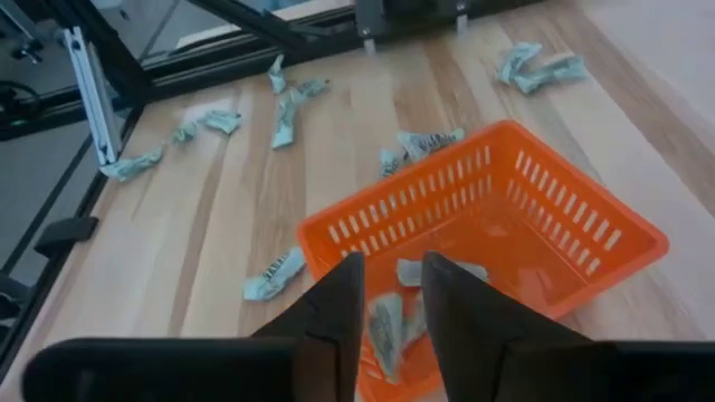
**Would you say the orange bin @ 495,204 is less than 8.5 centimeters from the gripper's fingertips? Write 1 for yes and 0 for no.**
0

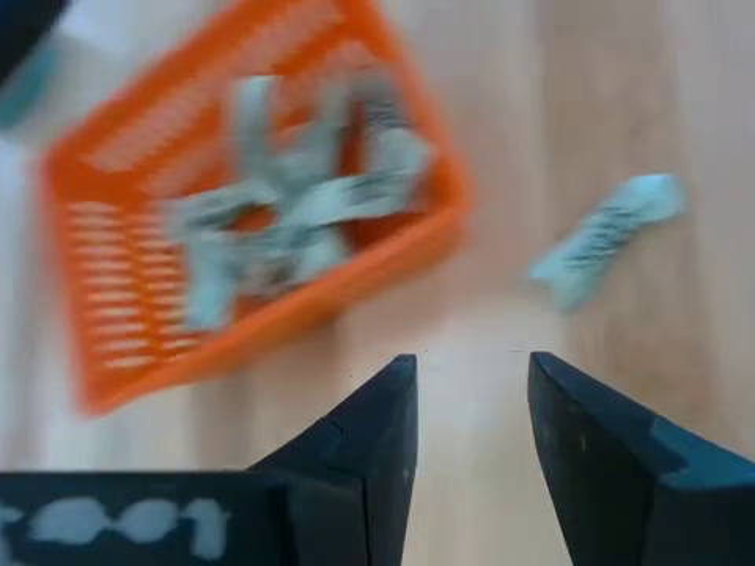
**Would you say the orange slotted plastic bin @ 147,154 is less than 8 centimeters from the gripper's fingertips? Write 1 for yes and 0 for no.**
0

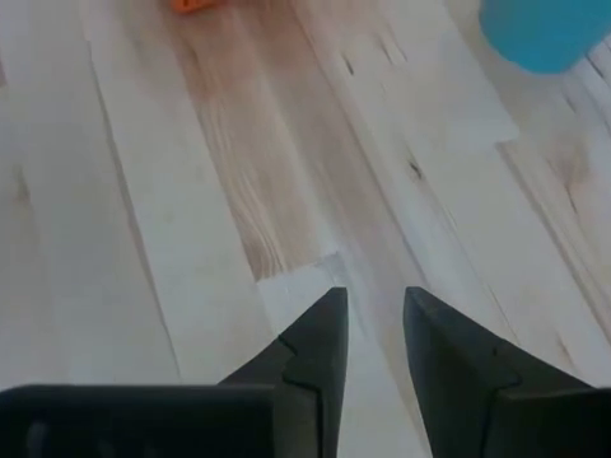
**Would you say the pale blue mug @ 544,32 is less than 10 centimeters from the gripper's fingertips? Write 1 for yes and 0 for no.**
0

